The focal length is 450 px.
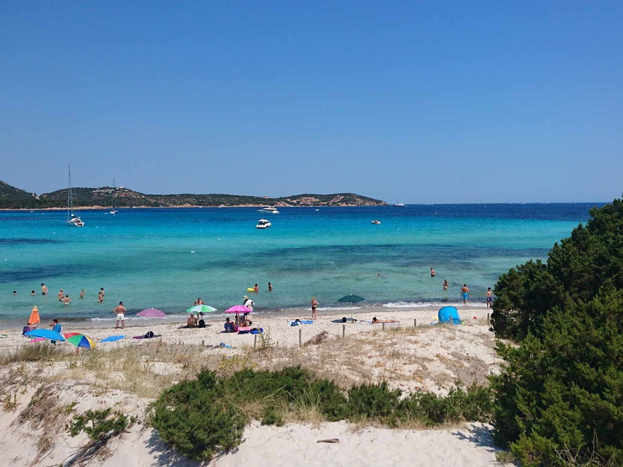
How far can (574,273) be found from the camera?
1053cm

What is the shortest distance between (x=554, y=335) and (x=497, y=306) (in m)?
5.14

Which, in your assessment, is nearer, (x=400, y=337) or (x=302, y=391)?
(x=302, y=391)

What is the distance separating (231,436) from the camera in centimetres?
708

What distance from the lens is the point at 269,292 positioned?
3152 centimetres

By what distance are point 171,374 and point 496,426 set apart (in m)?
7.48

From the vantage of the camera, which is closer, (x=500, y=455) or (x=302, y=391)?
(x=500, y=455)

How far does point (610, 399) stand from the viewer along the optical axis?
17.6 feet

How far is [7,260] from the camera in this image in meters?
46.2

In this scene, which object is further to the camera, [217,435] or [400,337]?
[400,337]

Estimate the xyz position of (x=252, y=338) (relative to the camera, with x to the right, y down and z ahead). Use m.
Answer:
(-2.54, 4.59, 19.93)

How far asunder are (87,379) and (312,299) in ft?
55.0

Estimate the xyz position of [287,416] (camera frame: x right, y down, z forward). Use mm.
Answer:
(-404, 3271, 8106)

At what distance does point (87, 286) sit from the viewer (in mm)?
33670

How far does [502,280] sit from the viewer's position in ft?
39.6

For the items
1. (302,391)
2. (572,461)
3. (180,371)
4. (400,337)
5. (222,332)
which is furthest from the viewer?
(222,332)

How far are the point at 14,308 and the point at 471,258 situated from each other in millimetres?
38460

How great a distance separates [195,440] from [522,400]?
493 centimetres

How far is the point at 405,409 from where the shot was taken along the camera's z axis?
8.25 meters

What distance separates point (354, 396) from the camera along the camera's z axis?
8529 mm

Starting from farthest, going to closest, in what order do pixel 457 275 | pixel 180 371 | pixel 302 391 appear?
1. pixel 457 275
2. pixel 180 371
3. pixel 302 391

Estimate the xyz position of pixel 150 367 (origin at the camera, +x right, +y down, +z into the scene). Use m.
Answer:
(-3.97, 3.36, 11.64)

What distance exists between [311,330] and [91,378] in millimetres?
11309
